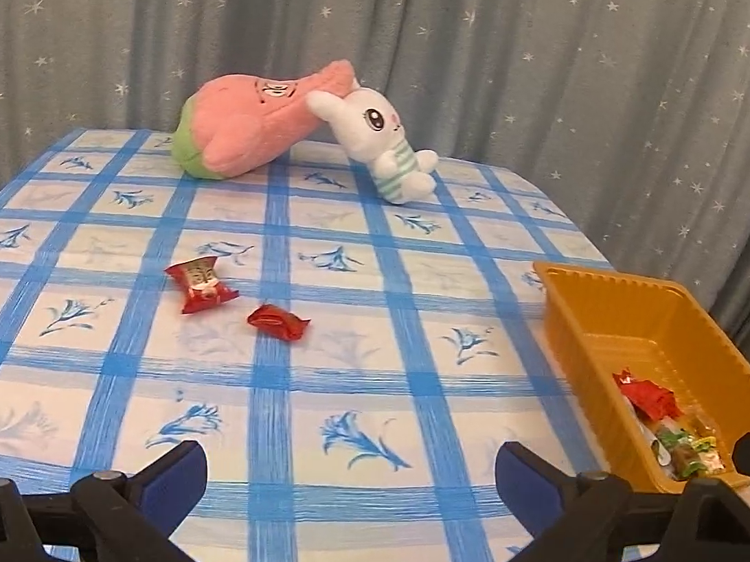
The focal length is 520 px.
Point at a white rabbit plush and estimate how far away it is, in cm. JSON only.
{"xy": [363, 120], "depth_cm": 57.3}
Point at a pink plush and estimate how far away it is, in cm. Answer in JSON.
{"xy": [237, 123], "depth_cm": 56.0}
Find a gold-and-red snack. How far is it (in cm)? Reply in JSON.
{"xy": [202, 290], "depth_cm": 41.4}
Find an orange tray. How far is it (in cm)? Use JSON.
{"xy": [607, 321], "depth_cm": 49.5}
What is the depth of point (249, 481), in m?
0.305
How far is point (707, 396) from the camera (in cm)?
42.6
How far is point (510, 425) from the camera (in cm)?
38.2
